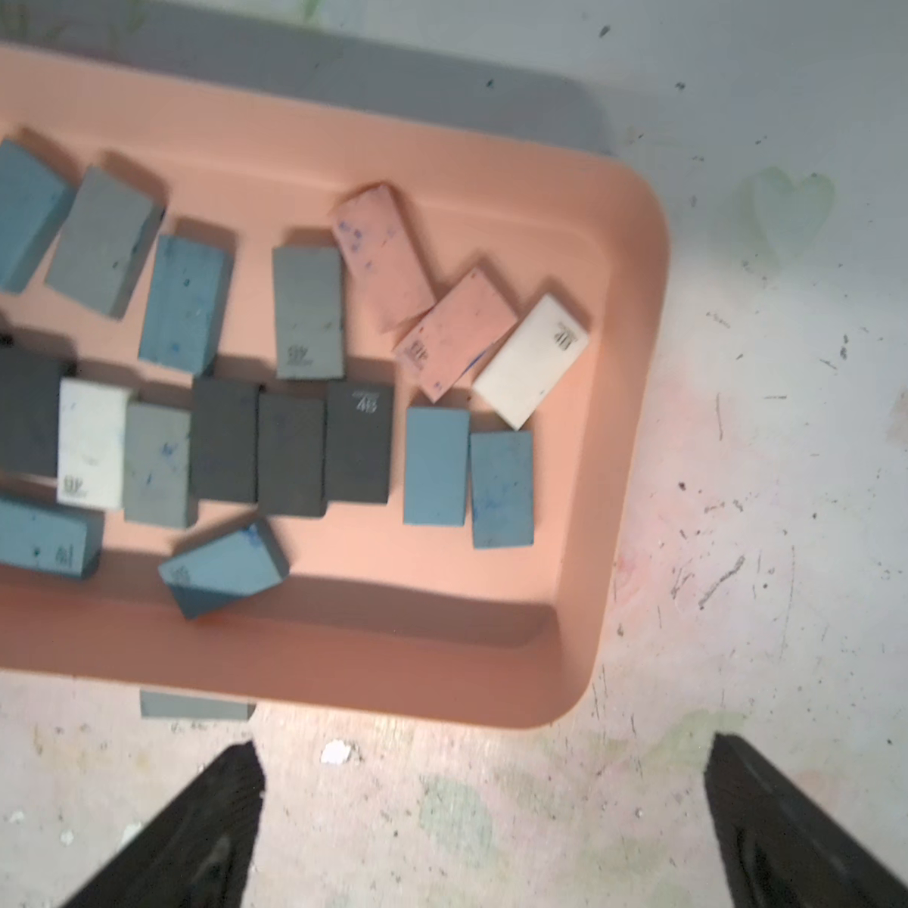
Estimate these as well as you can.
<question>In which direction, left or right, would the blue eraser at (18, 206) need to slide to be horizontally centred in this wrist-camera image?</question>
<answer>right</answer>
<question>The blue eraser at (18, 206) is the destination. Which way should the pale eraser at (542, 348) be pushed: left or right?</question>
<answer>left</answer>
<question>For reaching the blue eraser at (18, 206), does the pale eraser at (542, 348) go up or down in the picture?</question>
<answer>up</answer>
